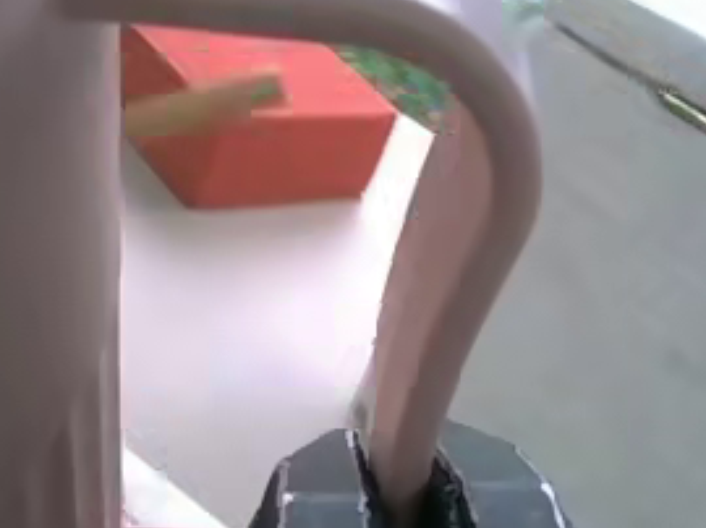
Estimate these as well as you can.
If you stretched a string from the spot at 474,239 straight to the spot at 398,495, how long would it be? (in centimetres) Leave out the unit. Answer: 2.4
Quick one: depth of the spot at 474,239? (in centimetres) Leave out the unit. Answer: 7.1
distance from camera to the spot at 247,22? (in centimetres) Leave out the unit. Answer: 6.6
